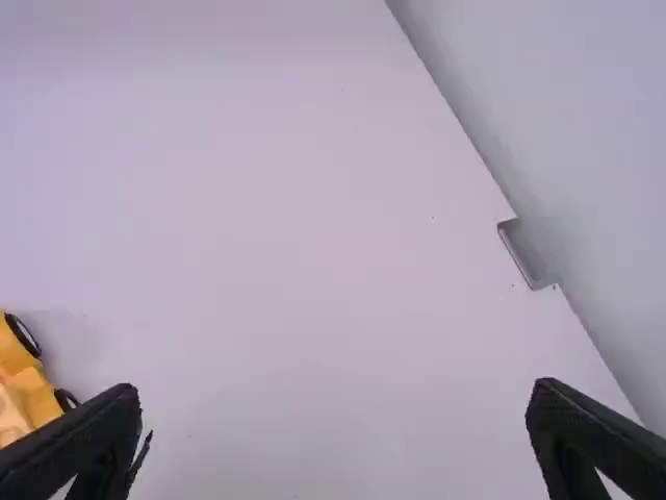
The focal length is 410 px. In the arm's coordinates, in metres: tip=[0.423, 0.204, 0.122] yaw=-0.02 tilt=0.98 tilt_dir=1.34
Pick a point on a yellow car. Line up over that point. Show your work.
Yellow car: at (31, 401)
Spot straight below the gripper: (255, 445)
Offset right in the picture ≈ -0.106 m
Offset up in the picture ≈ 0.015 m
Picture right, in the arm's axes = (cos(yaw), sin(yaw)) = (cos(-0.02), sin(-0.02)) = (1.000, -0.020)
Picture up, in the arm's axes = (-sin(yaw), cos(yaw)) = (0.020, 1.000)
Move = offset right · picture right + offset up · picture up = -0.106 · (1.000, -0.020) + 0.015 · (0.020, 1.000) = (-0.106, 0.017) m
New position = tip + move = (0.423, 0.204) + (-0.106, 0.017) = (0.317, 0.221) m
Length of the move = √((-0.106)² + 0.017²) = 0.107 m
Lined up before moving (within 0.02 m)? 0.107 ≥ 0.02, so no
